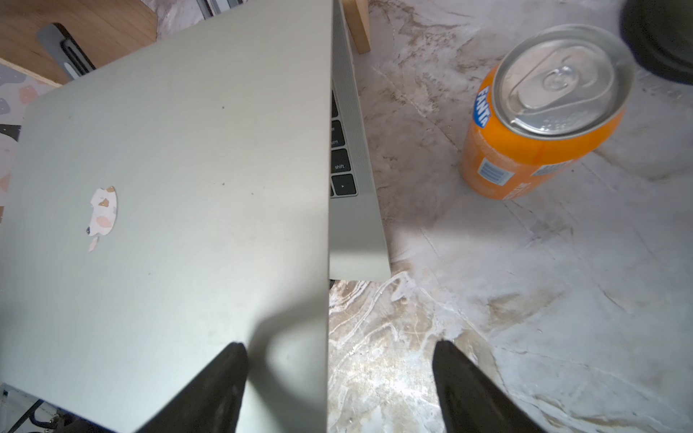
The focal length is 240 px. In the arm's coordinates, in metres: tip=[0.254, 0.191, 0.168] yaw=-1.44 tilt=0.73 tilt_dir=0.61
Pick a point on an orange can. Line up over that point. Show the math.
Orange can: pixel (549, 103)
Going straight down, the gripper lands at: (343, 353)
Offset right in the image ≈ 0.089 m
Offset up in the image ≈ 0.104 m
Image right, in the arm's axes = (cos(yaw), sin(yaw)) = (cos(-1.44), sin(-1.44)) = (0.130, -0.991)
Image up, in the arm's axes = (-sin(yaw), cos(yaw)) = (0.991, 0.130)
Move = offset right · image right + offset up · image up = 0.089 · (0.130, -0.991) + 0.104 · (0.991, 0.130) = (0.115, -0.075) m
Goal = tip + move = (0.254, 0.191) + (0.115, -0.075) = (0.369, 0.116) m
Length of the move = √(0.115² + (-0.075)²) = 0.137 m
Lined up to begin with (within 0.02 m)? 0.137 ≥ 0.02, so no
